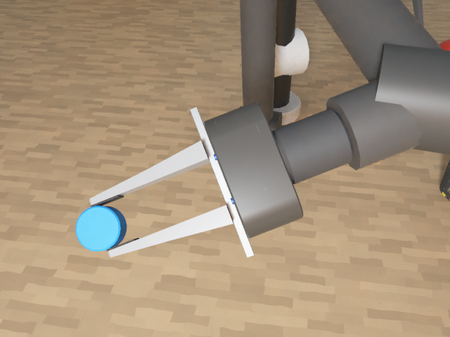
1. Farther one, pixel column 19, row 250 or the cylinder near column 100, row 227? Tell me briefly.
I think pixel column 19, row 250.
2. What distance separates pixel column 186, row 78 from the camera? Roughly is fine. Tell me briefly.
It's roughly 128 centimetres from the lens.
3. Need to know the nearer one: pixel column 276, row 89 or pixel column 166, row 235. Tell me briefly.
Pixel column 166, row 235 is closest.
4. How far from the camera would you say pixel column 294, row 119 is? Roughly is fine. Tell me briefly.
110 centimetres or so.
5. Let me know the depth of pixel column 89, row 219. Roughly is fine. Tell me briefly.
Roughly 33 centimetres.
